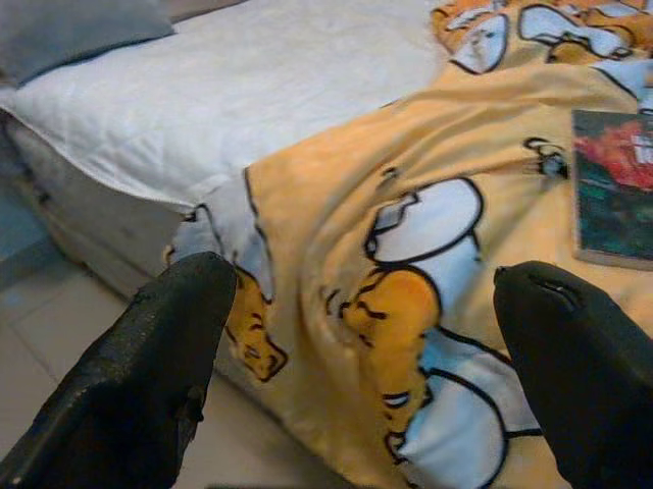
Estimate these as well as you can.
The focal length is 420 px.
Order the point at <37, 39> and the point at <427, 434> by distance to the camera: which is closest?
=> point at <427, 434>
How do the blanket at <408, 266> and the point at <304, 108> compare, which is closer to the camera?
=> blanket at <408, 266>
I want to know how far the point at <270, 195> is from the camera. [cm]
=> 44.8
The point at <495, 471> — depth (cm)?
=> 31.2
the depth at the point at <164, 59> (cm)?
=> 90.7
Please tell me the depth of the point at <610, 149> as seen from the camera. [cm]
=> 38.8
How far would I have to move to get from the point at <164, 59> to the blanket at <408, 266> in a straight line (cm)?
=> 83.6
